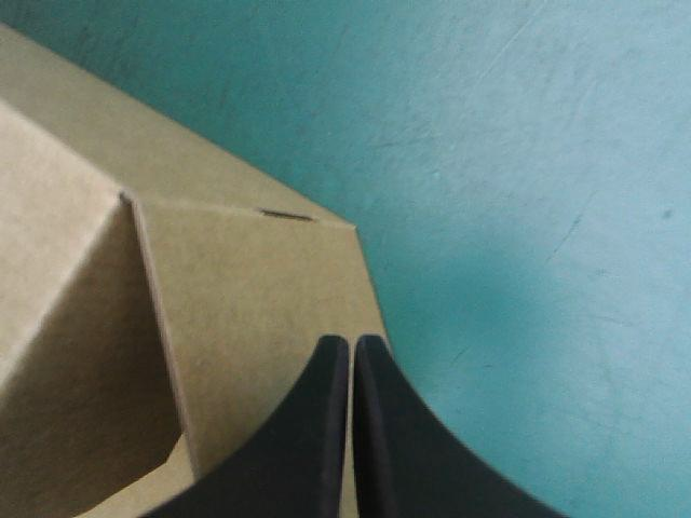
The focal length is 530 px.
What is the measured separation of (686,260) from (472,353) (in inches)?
3.98

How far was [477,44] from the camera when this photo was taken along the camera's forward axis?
0.839 ft

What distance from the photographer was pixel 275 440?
77 mm

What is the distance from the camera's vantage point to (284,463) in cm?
7.1

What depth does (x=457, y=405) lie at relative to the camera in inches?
10.19

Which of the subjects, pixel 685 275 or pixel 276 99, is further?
pixel 276 99

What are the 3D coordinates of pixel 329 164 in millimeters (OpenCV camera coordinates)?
(-7, -36, 274)

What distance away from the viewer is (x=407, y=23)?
26.4 cm

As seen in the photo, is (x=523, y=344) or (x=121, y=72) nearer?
(x=523, y=344)

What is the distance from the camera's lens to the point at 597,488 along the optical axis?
0.24 meters

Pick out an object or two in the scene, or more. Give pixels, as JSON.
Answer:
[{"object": "box", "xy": [248, 281]}]

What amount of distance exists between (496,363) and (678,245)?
9.5cm

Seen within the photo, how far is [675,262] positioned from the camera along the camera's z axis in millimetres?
236

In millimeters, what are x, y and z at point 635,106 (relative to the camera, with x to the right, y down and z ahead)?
(129, -57, 240)

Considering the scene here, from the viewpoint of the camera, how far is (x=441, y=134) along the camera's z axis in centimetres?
26.0

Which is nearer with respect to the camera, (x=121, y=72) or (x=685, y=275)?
(x=685, y=275)

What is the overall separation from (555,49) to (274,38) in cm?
13.9

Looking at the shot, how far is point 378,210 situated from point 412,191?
20 millimetres
